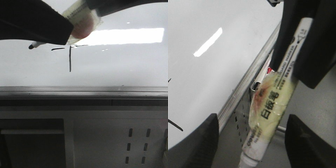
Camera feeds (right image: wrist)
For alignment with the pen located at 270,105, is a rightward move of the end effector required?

Yep.

